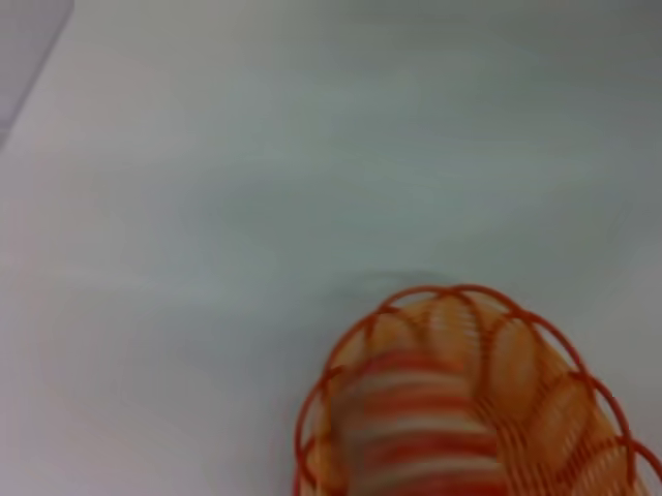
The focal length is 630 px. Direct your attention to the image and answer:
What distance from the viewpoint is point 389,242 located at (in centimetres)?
36.5

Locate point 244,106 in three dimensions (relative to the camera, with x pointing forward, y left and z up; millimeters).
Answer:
(435, 55, 100)

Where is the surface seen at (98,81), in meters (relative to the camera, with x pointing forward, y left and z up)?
(0.466, 0.165, 0.125)

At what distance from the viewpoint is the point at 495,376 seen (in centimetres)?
28.6

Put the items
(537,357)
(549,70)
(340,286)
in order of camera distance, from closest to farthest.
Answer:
(537,357), (340,286), (549,70)

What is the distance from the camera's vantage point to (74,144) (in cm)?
43.7

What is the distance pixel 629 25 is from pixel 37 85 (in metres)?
0.421

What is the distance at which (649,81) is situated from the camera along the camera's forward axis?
402mm

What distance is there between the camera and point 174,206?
1.308 feet

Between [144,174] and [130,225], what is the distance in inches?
1.59

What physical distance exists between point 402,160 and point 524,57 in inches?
4.59

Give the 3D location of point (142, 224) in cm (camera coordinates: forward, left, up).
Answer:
(39.4, 11.3, 1.6)

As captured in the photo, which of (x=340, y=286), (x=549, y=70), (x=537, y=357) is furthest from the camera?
(x=549, y=70)

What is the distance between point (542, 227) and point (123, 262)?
0.246m

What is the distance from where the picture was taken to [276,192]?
15.53 inches

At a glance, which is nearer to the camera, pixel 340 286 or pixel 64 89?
pixel 340 286

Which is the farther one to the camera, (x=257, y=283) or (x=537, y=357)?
(x=257, y=283)

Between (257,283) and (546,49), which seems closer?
(257,283)

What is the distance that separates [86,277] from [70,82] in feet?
0.568

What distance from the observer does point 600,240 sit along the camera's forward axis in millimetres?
350

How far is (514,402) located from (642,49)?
0.273 m

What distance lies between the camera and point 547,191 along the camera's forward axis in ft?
1.213

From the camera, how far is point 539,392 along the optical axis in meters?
0.279
